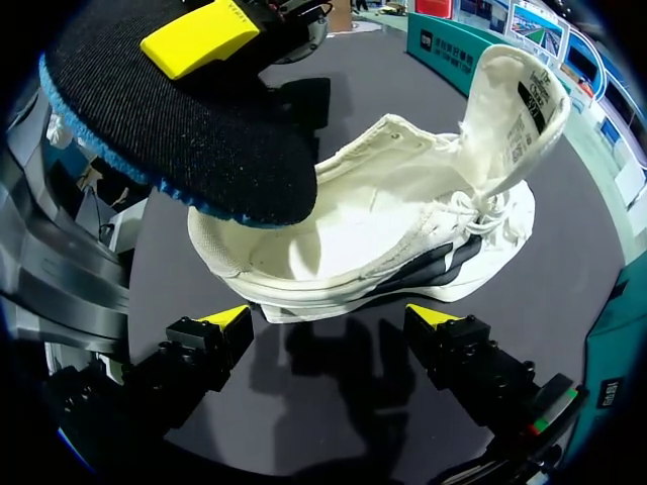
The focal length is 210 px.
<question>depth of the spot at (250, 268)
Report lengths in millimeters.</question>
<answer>That's 100 millimeters.</answer>
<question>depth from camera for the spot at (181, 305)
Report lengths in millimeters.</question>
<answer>It's 184 millimeters away.</answer>
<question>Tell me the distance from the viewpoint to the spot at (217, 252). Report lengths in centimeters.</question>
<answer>Estimated at 8.5 centimeters.</answer>
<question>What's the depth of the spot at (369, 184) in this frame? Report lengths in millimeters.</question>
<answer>148 millimeters, roughly.</answer>
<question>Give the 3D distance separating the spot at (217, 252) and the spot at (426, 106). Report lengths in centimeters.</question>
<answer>That's roughly 36.3 centimeters.</answer>
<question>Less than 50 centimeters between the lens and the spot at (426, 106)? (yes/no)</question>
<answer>Yes</answer>
